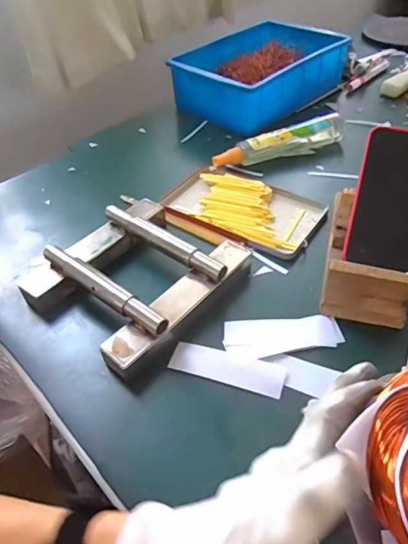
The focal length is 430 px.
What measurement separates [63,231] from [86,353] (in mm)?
225

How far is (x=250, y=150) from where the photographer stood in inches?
25.84

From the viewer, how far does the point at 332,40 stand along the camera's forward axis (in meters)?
0.771

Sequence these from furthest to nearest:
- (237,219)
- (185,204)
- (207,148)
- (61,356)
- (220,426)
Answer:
1. (207,148)
2. (185,204)
3. (237,219)
4. (61,356)
5. (220,426)

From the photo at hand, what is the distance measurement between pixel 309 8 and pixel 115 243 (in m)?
1.304

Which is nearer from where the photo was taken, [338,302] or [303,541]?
[303,541]

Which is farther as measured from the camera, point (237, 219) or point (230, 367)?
point (237, 219)

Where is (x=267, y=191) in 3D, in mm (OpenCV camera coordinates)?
(88, -111, 603)

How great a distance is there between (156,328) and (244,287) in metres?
0.131

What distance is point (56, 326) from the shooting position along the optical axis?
1.514ft

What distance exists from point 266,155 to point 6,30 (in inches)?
37.14

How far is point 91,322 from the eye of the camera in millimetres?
472

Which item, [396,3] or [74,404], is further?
[396,3]

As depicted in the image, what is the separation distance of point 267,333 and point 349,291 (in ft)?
0.296

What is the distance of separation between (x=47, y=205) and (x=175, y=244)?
238 mm

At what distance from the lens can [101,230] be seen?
0.533 m

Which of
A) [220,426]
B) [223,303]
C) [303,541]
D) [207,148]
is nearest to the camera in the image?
[303,541]

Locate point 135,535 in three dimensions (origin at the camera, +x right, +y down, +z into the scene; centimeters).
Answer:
(-3.5, 13.6, 21.7)

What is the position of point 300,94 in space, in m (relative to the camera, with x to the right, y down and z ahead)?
(0.171, -0.313, 0.777)

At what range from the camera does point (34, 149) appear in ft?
3.505

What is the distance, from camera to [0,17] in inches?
44.88

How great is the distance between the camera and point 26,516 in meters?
0.246

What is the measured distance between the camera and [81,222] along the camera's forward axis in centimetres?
61.5
